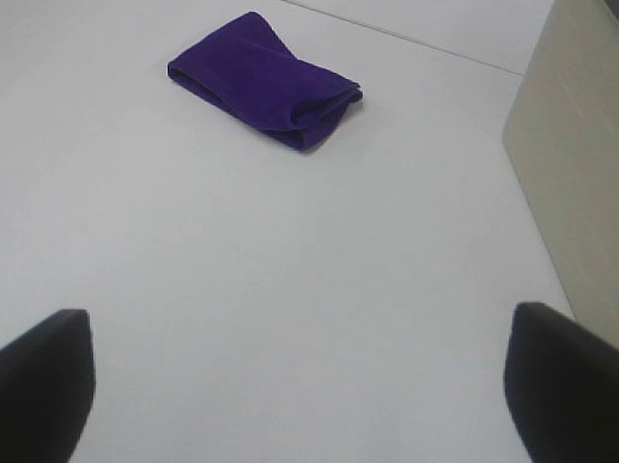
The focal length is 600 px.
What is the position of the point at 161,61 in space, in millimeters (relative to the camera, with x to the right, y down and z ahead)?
(-142, -162, 562)

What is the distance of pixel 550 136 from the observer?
0.455m

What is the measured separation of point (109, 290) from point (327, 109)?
0.231m

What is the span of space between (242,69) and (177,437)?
31.4 cm

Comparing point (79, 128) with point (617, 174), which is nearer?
point (617, 174)

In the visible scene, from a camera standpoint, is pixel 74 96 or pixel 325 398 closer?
pixel 325 398

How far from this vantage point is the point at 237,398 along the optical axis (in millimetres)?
390

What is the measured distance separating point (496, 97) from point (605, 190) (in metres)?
0.210

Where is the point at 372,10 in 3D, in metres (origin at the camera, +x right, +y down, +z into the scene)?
(0.069, -0.240, 0.638)

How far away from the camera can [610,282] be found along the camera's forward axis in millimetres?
396

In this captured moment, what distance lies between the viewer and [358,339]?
421 mm

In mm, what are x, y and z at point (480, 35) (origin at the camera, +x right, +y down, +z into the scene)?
(181, -208, 628)

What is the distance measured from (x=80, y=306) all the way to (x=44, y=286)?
3.1 centimetres

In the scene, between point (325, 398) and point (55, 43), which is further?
point (55, 43)

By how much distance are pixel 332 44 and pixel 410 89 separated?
95 millimetres

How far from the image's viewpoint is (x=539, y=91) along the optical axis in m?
0.465

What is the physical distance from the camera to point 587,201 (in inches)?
16.29

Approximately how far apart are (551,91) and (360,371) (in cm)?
24.9

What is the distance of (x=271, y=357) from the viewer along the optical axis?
40.8 cm

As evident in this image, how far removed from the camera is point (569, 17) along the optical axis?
1.360 ft

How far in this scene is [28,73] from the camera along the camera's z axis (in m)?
0.537
